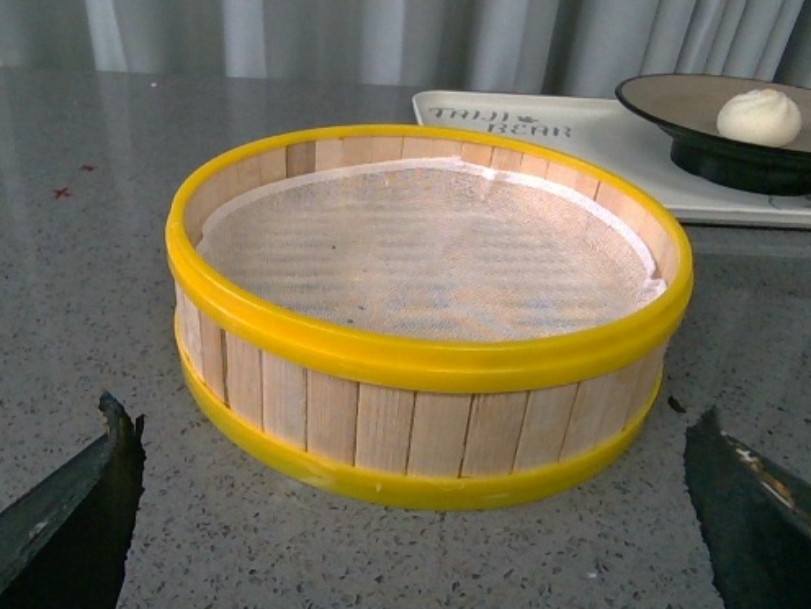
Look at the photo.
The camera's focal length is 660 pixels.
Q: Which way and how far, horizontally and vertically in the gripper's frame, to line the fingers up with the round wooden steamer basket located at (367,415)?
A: 0.1 in to the left, 2.4 in down
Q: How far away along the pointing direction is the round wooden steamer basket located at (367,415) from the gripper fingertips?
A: 3.3 in
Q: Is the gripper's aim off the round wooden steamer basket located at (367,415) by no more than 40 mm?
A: No
